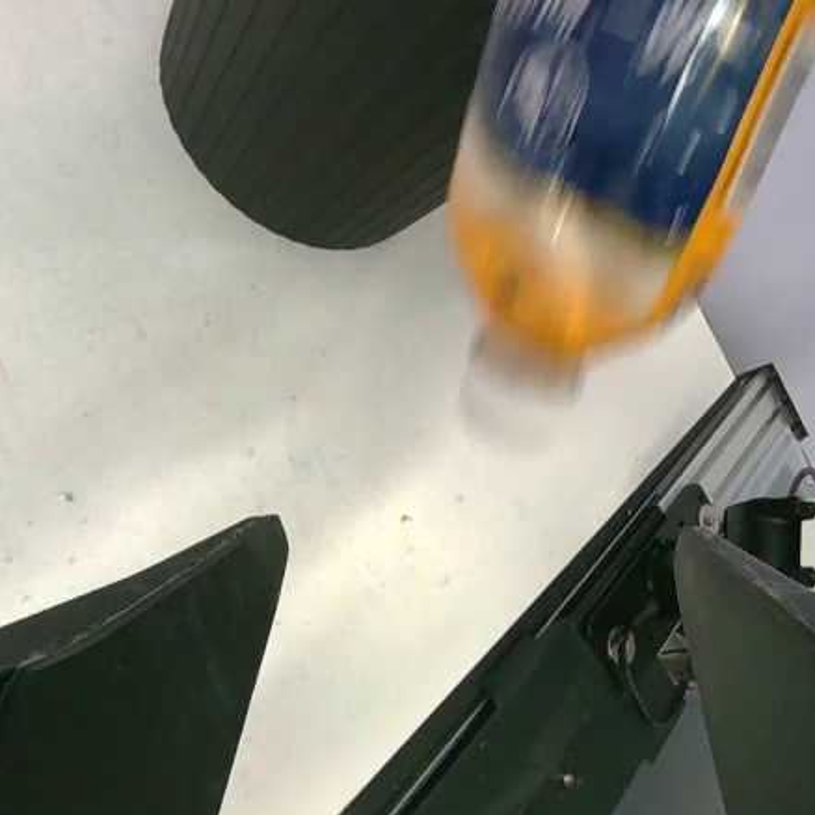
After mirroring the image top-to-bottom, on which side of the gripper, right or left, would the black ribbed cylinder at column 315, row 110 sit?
left
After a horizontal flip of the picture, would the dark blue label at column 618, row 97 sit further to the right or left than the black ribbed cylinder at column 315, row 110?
left
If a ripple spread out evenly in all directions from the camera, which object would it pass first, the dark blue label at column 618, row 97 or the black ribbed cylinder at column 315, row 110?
the dark blue label
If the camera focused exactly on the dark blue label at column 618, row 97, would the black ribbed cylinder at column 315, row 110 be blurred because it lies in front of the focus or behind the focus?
behind the focus
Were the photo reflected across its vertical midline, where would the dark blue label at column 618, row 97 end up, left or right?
left
